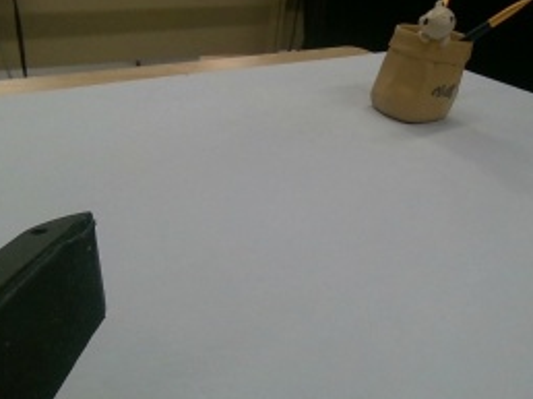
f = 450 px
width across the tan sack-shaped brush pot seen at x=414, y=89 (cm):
7.7
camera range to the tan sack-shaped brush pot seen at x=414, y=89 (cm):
41.2
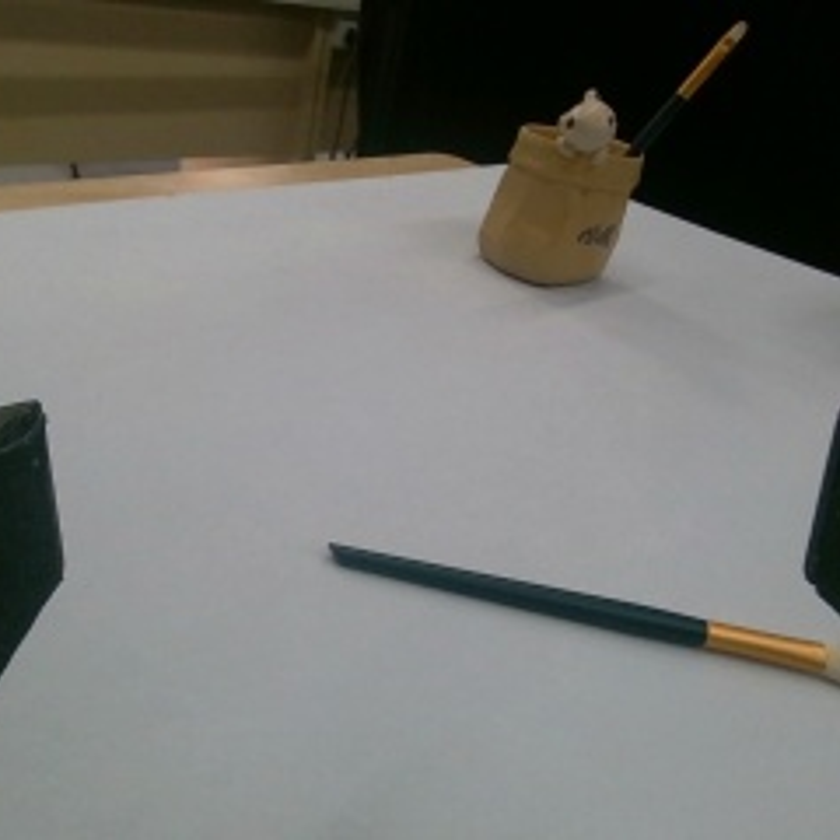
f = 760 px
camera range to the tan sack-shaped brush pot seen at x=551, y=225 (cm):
42.6
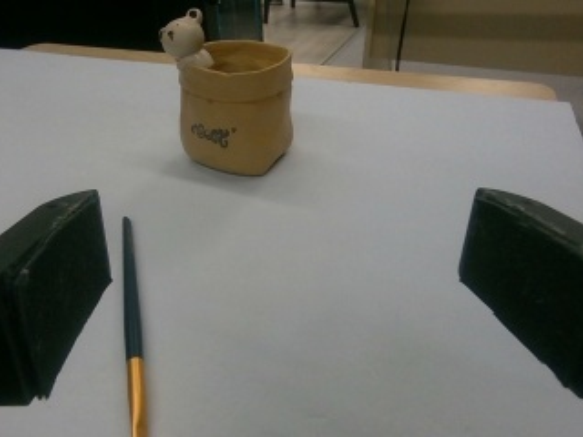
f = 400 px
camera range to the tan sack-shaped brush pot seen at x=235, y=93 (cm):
25.0
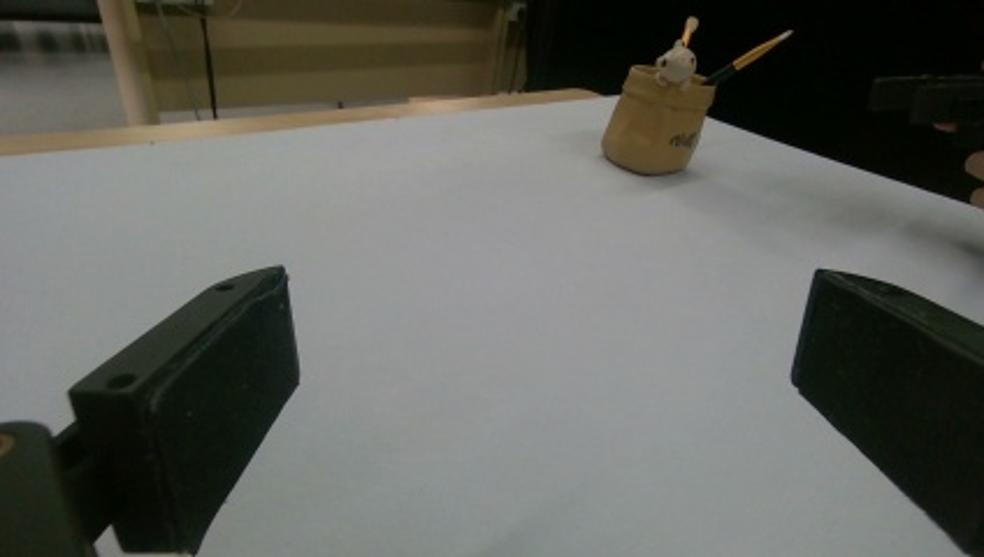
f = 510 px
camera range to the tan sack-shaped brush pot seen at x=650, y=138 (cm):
41.8
